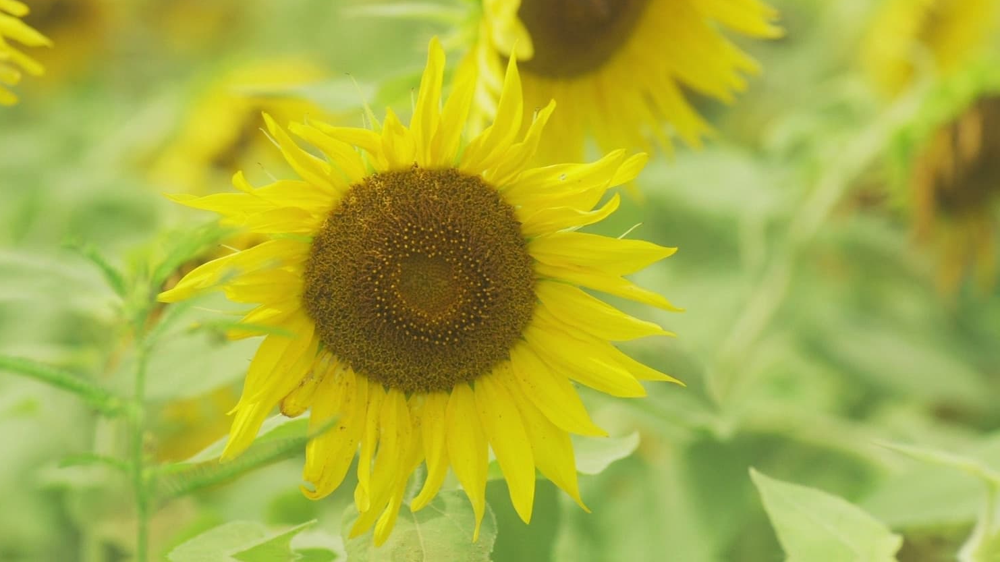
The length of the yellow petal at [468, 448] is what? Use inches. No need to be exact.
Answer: 3 inches
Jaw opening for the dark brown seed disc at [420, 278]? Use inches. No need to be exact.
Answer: 4 inches
